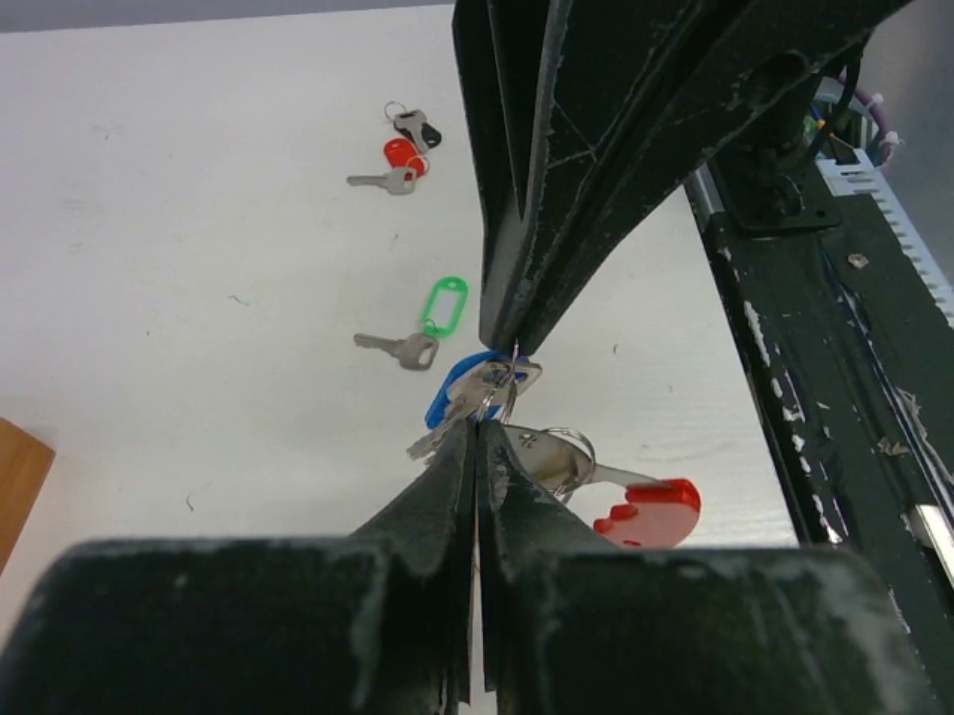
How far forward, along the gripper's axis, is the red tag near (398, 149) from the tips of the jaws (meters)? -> 0.32 m.
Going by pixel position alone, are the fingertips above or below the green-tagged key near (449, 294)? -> Below.
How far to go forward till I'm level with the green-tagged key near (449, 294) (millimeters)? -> 184 mm.
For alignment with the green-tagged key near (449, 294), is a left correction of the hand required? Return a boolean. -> True
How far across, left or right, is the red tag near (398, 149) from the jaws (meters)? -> 0.06 m to the left.
